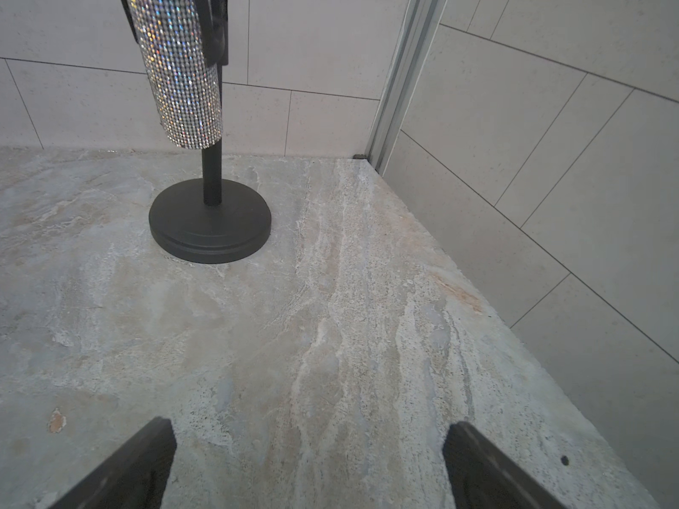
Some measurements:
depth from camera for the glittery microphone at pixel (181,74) 16.4 centimetres
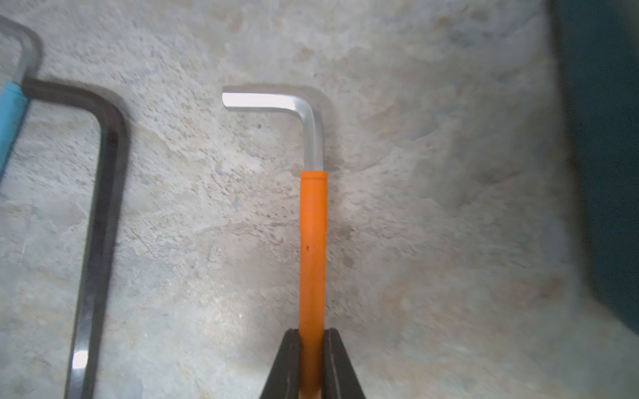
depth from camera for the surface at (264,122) 10.6 centimetres
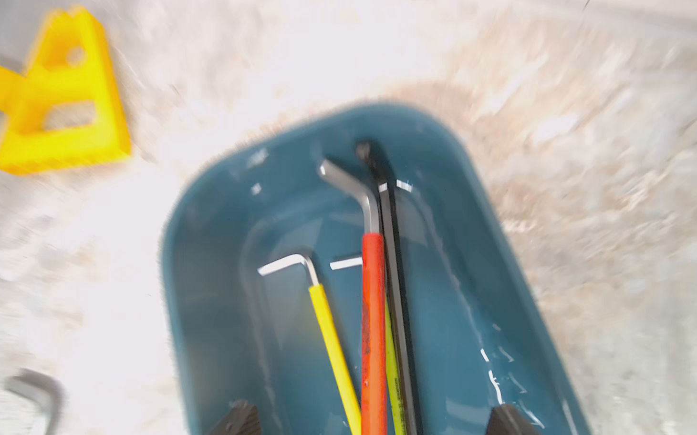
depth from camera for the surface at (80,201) 27.4 centimetres
